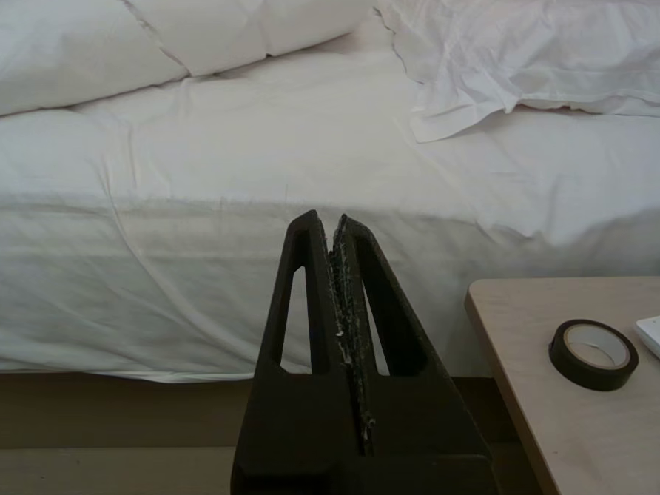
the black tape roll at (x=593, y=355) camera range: 37.6 cm
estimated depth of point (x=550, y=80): 52.2 cm
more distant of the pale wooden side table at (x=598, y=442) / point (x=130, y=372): Point (x=130, y=372)
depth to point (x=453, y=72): 52.8 cm
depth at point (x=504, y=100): 49.7 cm
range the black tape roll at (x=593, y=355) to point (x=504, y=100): 26.0 cm
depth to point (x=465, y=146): 49.5 cm
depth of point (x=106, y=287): 47.5 cm
